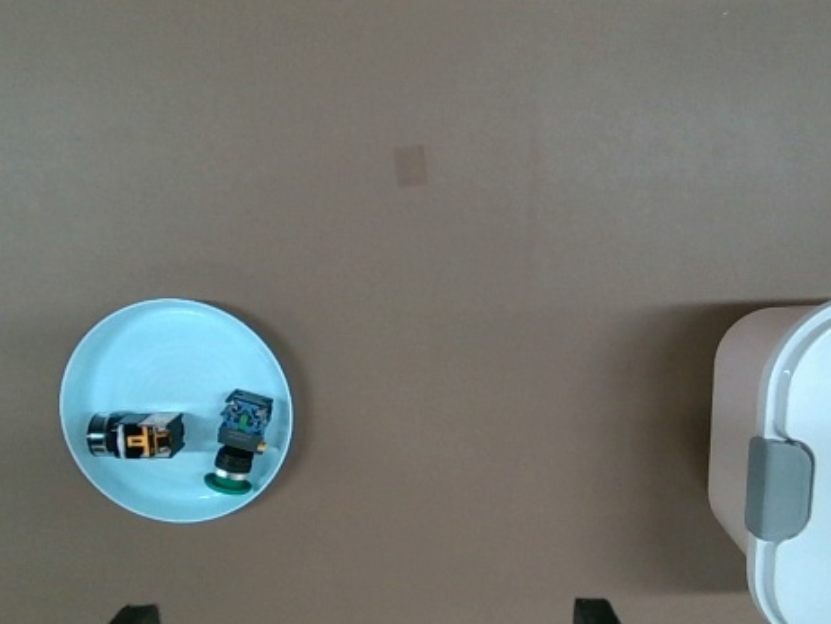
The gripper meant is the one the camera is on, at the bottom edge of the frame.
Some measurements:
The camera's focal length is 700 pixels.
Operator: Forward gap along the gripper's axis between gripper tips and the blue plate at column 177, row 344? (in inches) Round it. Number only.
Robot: 16
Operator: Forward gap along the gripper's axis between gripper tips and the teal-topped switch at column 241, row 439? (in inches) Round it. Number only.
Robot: 15
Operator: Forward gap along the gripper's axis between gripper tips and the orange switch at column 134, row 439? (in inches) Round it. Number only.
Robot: 15
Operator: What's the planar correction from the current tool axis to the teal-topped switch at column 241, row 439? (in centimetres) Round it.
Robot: left by 13, down by 4
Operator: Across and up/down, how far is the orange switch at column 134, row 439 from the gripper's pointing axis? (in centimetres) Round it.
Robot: left by 21, down by 4
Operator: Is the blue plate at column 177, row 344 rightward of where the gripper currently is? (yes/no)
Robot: no
